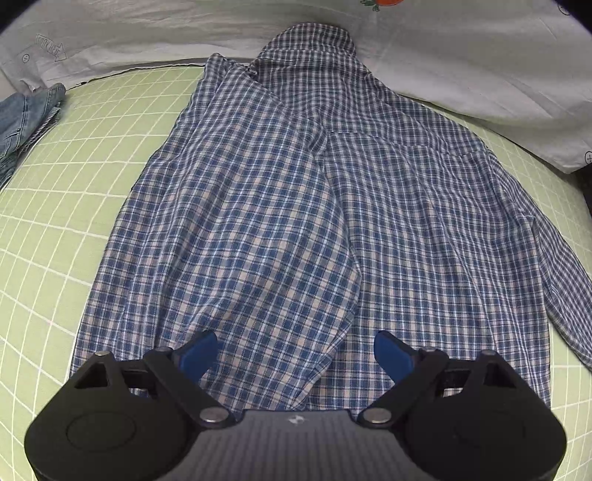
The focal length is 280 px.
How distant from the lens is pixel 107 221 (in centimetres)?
22.0

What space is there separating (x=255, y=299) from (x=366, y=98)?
0.967 feet

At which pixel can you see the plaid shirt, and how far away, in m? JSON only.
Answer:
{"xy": [296, 204], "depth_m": 0.194}

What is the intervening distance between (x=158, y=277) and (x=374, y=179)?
0.205m

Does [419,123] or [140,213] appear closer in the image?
[140,213]

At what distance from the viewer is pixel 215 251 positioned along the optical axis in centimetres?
18.0

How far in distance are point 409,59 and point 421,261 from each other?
330 millimetres

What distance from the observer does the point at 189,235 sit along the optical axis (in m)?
0.181

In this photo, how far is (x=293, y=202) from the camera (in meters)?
0.195

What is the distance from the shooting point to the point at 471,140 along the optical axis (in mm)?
267

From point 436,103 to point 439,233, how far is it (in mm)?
264

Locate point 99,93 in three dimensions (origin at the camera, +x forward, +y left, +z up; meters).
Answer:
(0.332, 0.361, 0.322)

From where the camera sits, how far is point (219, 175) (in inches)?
7.69

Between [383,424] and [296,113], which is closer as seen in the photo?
[383,424]

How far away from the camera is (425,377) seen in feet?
0.245

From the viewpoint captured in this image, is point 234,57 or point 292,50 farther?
point 234,57

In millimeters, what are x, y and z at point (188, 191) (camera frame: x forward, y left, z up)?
(186, 78, 56)

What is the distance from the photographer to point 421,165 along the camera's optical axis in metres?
0.263

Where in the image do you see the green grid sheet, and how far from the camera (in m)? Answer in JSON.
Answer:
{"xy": [74, 222], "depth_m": 0.219}
